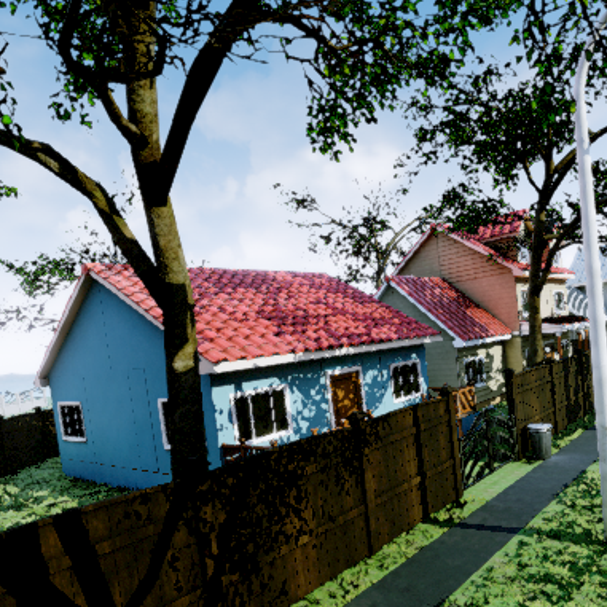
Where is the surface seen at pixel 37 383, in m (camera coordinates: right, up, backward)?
(-9.77, -3.08, -19.27)

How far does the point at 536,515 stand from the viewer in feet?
31.2

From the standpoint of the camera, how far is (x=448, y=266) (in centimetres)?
2751

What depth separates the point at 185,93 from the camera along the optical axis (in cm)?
684

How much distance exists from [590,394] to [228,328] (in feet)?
48.2

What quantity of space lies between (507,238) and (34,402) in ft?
212

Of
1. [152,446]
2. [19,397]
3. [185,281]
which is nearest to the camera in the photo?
[185,281]

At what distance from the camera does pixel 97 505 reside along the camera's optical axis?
5.48 meters

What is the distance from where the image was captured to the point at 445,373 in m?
22.1

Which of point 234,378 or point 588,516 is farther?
point 234,378

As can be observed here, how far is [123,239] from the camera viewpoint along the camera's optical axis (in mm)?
7530

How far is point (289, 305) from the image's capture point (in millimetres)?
17125

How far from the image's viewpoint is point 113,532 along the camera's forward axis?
5.58 m

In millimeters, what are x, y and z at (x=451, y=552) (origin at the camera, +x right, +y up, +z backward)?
(2649, -4444, -8398)

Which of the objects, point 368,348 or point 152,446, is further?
point 368,348

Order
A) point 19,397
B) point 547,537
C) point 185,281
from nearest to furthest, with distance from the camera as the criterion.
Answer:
point 185,281 < point 547,537 < point 19,397

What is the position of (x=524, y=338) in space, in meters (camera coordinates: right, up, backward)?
(11.23, -1.86, -25.08)

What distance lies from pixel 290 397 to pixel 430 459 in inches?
192

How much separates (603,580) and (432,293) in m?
18.2

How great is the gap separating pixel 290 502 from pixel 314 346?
22.9 feet

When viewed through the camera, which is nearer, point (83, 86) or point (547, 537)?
point (547, 537)

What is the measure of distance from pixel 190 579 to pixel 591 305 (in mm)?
7465

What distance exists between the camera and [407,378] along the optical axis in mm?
18412
